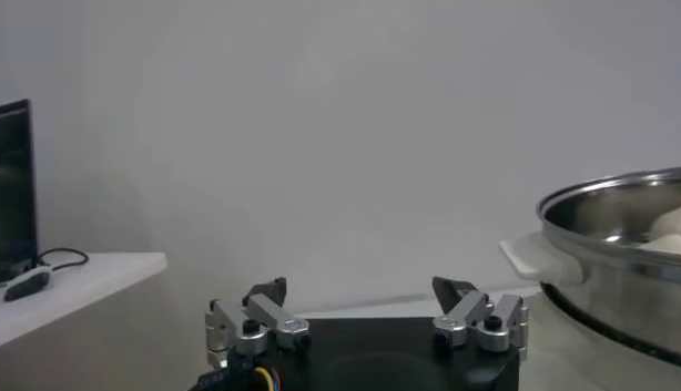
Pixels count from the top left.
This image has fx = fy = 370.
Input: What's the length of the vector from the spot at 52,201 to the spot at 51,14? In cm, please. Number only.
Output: 34.7
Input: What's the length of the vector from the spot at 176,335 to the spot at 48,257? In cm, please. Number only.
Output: 30.7
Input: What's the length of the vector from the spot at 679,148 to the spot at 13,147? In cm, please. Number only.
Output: 105.0
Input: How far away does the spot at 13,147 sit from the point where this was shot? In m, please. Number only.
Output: 0.556
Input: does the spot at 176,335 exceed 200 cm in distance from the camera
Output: no
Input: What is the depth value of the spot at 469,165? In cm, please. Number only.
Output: 62.8
